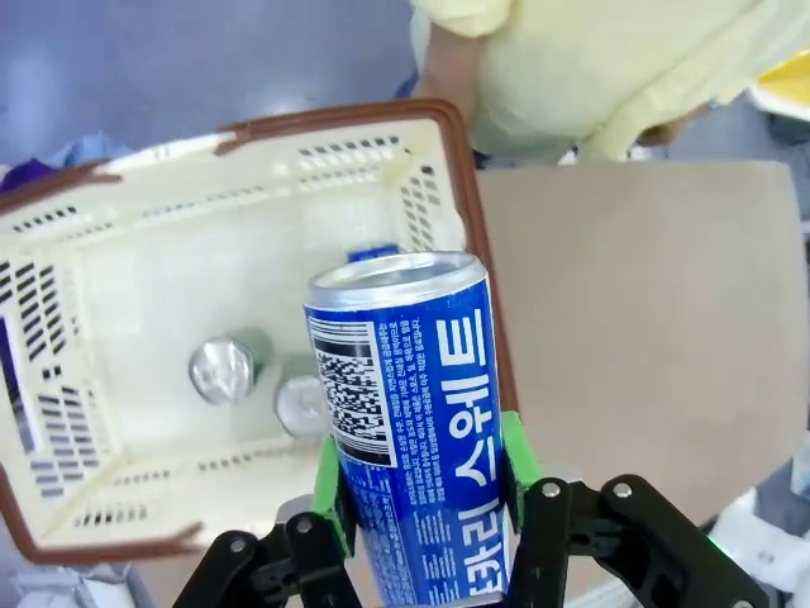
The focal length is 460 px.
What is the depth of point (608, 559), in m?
0.096
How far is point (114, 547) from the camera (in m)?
0.238
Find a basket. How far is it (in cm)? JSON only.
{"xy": [139, 256], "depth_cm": 41.7}
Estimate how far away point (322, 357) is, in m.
0.116
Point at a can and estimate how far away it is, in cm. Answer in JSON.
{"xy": [400, 323], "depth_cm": 10.4}
